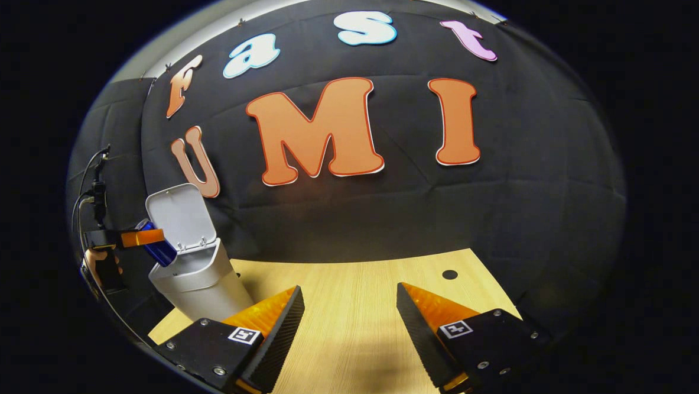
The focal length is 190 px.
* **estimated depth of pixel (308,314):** 41.2 centimetres
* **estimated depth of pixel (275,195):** 55.5 centimetres
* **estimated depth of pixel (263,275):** 58.6 centimetres
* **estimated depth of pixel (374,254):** 62.5 centimetres
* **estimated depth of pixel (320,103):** 44.9 centimetres
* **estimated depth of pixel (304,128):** 47.5 centimetres
